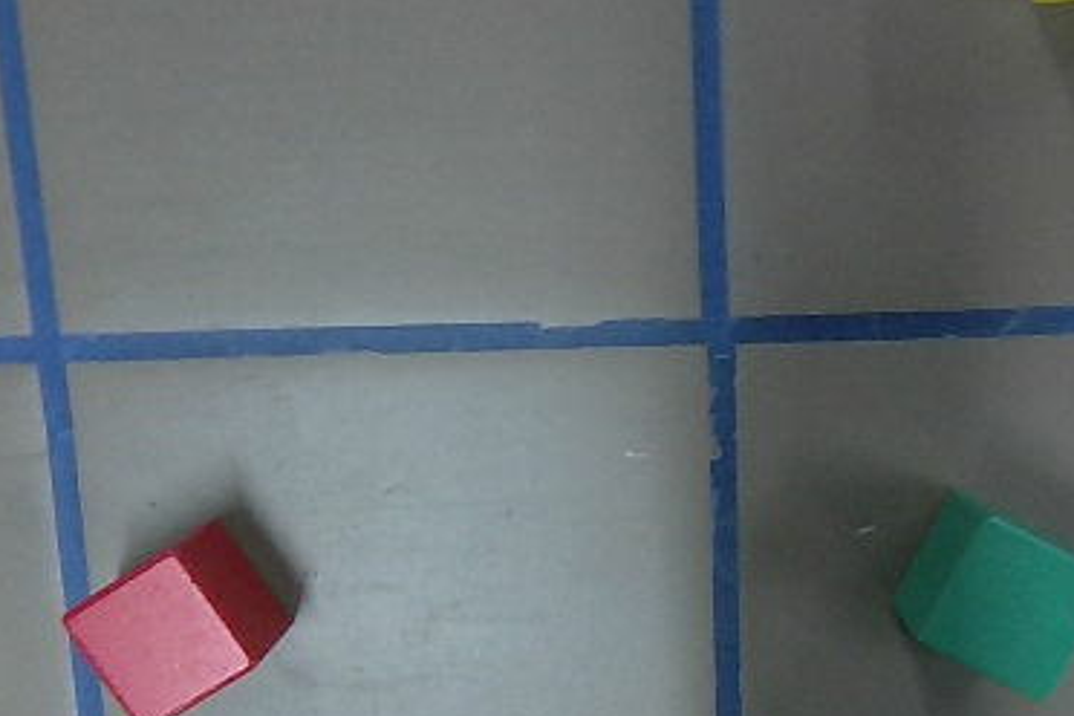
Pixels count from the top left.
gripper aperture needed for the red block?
roughly 6.5 centimeters
